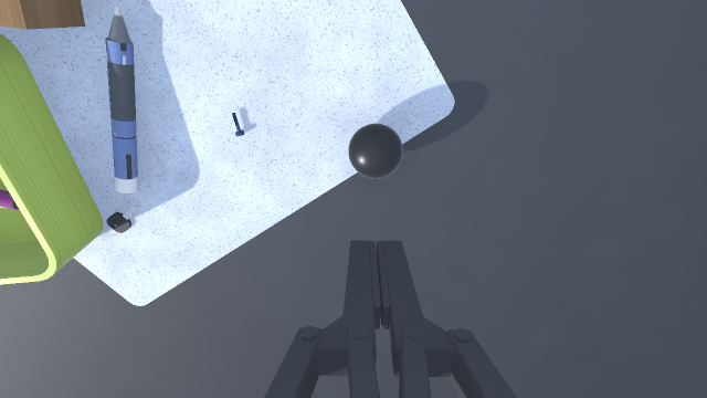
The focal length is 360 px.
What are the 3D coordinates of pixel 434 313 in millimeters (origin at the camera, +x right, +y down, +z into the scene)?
(87, 123, 392)

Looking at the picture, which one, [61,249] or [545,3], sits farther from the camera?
[61,249]

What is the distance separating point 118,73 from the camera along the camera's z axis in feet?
0.872

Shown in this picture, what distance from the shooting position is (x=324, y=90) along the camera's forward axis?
286mm

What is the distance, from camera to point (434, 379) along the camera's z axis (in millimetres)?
441

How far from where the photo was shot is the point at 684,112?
291 millimetres

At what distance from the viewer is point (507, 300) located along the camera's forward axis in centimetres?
38.2

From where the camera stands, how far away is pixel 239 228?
1.132 feet

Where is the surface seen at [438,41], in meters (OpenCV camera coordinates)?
(0.062, -0.116, 0.269)

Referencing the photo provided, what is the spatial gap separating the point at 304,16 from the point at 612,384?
529mm

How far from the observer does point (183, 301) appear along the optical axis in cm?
38.8

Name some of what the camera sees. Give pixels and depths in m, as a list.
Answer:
- key (122, 220): 0.339 m
- ball (376, 150): 0.265 m
- bolt (238, 126): 0.295 m
- marker (123, 104): 0.277 m

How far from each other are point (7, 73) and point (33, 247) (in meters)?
0.164

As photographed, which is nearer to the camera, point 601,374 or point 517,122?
point 517,122

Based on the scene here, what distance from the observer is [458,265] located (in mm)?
363

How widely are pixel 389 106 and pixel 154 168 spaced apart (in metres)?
0.210

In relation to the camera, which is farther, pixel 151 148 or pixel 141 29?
pixel 151 148

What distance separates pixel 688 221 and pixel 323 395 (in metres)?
0.431
